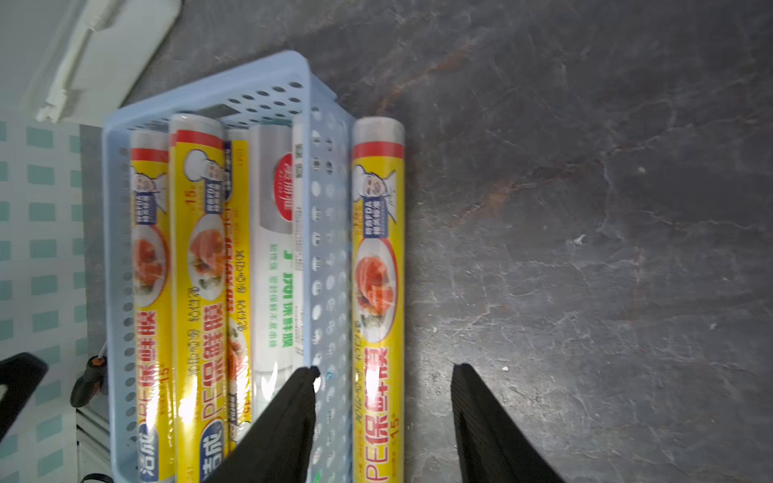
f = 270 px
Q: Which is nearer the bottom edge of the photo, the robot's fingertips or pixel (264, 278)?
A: the robot's fingertips
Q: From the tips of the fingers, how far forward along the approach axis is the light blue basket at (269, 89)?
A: ~145 mm
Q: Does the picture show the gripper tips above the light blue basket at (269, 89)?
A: no
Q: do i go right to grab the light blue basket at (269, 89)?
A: no
